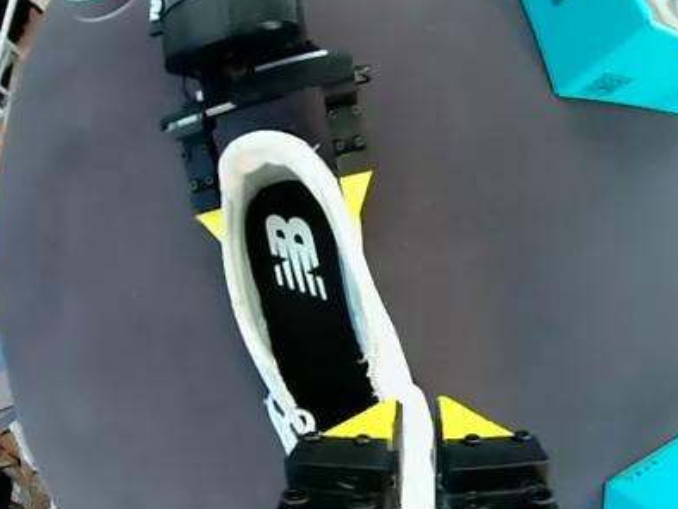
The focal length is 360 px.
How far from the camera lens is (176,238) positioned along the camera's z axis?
0.28 m

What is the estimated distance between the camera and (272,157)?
169mm

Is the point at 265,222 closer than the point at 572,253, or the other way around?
the point at 265,222

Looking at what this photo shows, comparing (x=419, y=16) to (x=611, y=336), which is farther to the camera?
(x=419, y=16)

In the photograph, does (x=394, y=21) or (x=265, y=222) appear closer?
(x=265, y=222)

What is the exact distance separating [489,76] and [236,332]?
308 millimetres

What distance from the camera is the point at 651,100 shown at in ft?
0.84

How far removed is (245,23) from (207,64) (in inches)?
1.29

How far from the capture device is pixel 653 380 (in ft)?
0.84

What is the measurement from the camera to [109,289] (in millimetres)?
274

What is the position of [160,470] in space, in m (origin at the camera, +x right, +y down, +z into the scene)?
(-0.176, 0.189, 0.261)

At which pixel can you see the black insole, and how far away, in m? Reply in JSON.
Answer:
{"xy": [308, 310], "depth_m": 0.232}

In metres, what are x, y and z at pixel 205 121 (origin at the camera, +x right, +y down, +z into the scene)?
(-0.088, -0.083, 0.208)

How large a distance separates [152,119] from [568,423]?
0.47 m

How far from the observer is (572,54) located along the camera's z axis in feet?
0.79

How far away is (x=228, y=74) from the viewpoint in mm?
184

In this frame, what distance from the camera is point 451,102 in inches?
11.04

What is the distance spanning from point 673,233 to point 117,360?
0.57 meters
